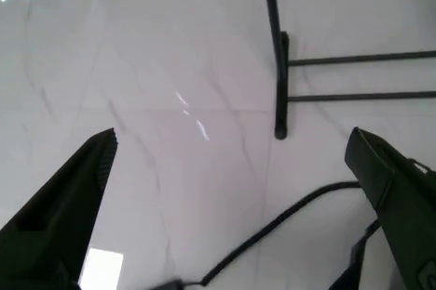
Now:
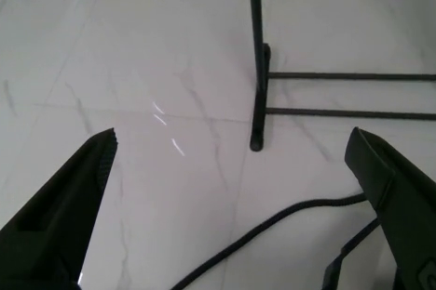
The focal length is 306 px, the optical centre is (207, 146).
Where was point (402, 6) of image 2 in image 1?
out of view
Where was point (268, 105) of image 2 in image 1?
[290, 93]
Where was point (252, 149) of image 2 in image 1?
[277, 137]
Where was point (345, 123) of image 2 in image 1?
[367, 106]
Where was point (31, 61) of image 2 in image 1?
[61, 67]
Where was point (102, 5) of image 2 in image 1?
[121, 5]
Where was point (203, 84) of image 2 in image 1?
[225, 77]
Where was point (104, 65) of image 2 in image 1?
[130, 66]
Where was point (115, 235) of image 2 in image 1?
[157, 225]
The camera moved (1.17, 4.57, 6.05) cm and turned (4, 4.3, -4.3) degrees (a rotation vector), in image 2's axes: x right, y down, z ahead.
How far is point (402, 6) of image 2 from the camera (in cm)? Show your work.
In image 1: out of view, so can't triangulate
Depth by eye ≈ 106.6 cm
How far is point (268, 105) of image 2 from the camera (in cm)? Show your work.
In image 1: (290, 93)
Lens distortion: small
With the camera's turn undone = (290, 93) rotated by (-4, -4.3, 4.3) degrees = (268, 121)
Disparity in y = 121 − 105 = 16 px
Pixels from centre = 121 − 146 = -25 px
Depth = (focal length × move down − pixels from centre × move ahead) / disparity = (306 × 4.57 − (-25) × 6.05) / 16 = (1398.42 − (-151.25)) / 16 = 1549.67 / 16 = 96.9 cm
